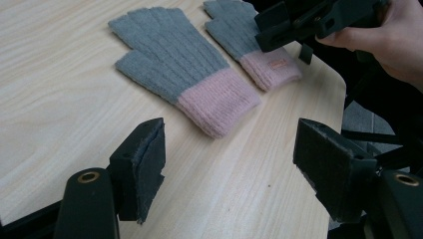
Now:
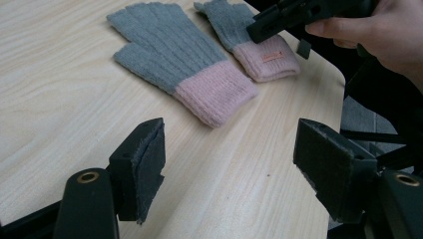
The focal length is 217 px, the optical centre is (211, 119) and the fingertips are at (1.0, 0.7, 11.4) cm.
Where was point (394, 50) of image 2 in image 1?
[404, 60]
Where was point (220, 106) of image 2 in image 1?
[223, 117]
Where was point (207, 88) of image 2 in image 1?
[209, 98]
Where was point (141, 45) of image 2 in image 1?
[143, 52]
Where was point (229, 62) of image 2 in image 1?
[232, 69]
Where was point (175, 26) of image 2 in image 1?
[177, 32]
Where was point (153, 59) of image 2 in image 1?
[155, 67]
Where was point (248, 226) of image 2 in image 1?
[250, 237]
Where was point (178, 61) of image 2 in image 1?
[180, 69]
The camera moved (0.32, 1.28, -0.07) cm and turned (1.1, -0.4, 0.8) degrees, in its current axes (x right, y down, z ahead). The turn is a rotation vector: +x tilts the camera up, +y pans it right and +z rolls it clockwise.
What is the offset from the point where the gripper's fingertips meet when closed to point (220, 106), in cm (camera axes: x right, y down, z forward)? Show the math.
Same point in image 1: (223, 117)
Lens distortion: small
With the camera's turn undone = (223, 117) rotated by (-1.1, 0.4, -0.8) degrees = (225, 121)
Disparity in y = 121 - 106 = 15 px
Pixels from centre = 121 - 119 = 2 px
Depth = (focal length × move down - pixels from centre × move ahead) / disparity = (217 × 1.28 - 2 × (-0.07)) / 15 = (277.76 - (-0.14)) / 15 = 277.9 / 15 = 18.5 cm
Right of the camera = (x - centre x) × depth / focal length = (220 - 211) × 18.5 / 217 = 0.8 cm
Down from the camera = (y - centre y) × depth / focal length = (106 - 119) × 18.5 / 217 = -1.1 cm
Offset = (right, down, depth) - fingertips = (0.8, -1.1, 18.5) - (1.0, 0.7, 11.4) = (-0.2, -1.8, 7.1) cm
Would the fingertips close on that exact spot? no
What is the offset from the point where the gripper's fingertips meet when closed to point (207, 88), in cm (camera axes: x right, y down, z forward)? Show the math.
Same point in image 1: (209, 98)
Lens distortion: small
With the camera's turn undone = (209, 98) rotated by (-1.1, 0.4, -0.8) degrees = (210, 102)
Disparity in y = 102 - 88 = 14 px
Pixels from centre = 102 - 119 = -17 px
Depth = (focal length × move down - pixels from centre × move ahead) / disparity = (217 × 1.28 - (-17) × (-0.07)) / 14 = (277.76 - 1.19) / 14 = 276.57 / 14 = 19.8 cm
Right of the camera = (x - centre x) × depth / focal length = (207 - 211) × 19.8 / 217 = -0.4 cm
Down from the camera = (y - centre y) × depth / focal length = (88 - 119) × 19.8 / 217 = -2.8 cm
Offset = (right, down, depth) - fingertips = (-0.4, -2.8, 19.8) - (1.0, 0.7, 11.4) = (-1.4, -3.5, 8.4) cm
Would the fingertips close on that exact spot? no
